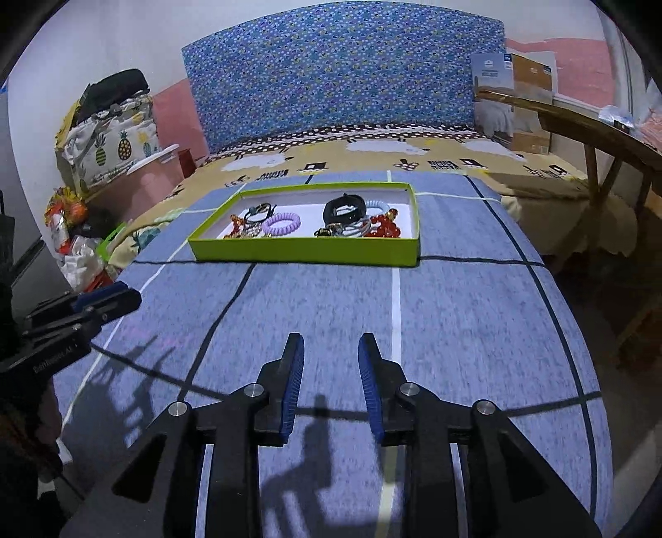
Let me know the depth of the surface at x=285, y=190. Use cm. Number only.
38.0
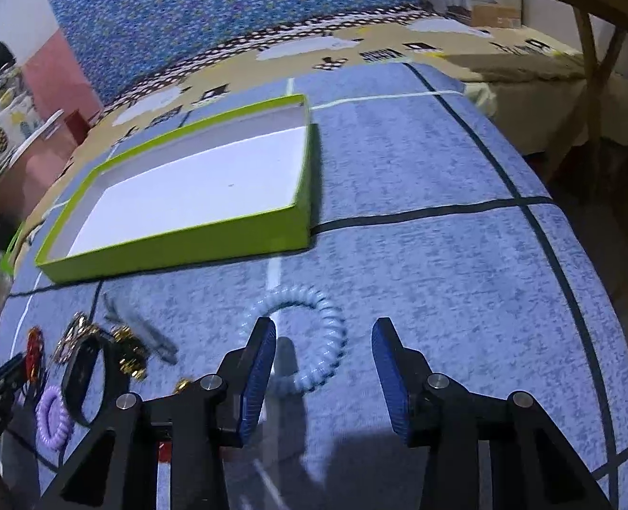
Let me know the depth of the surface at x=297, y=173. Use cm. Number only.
20.9
